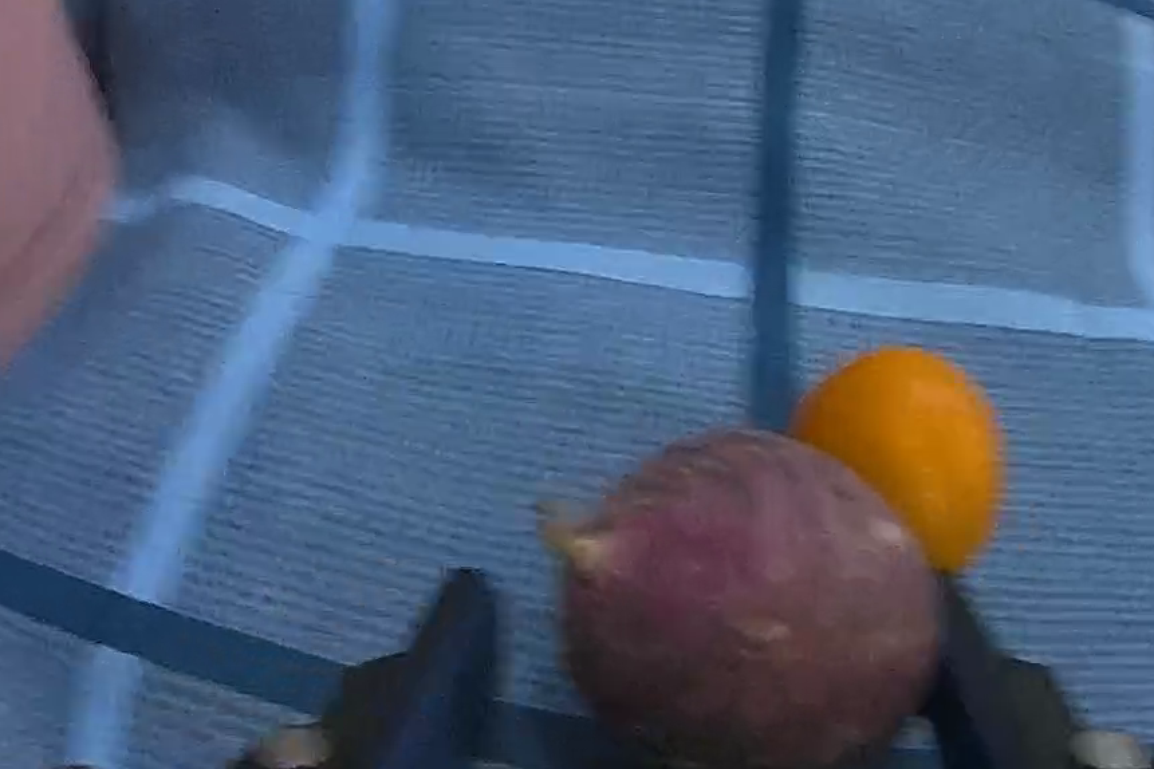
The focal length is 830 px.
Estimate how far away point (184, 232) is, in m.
0.167
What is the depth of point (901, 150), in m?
0.189
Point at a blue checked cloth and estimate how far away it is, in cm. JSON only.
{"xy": [487, 145], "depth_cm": 18.9}
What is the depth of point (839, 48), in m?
0.190
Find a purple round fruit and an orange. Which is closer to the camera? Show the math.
Purple round fruit: pixel (748, 628), depth ~ 8.5 cm
Orange: pixel (901, 449), depth ~ 12.1 cm
Depths: 8.5 < 12.1
Closer to the camera: purple round fruit
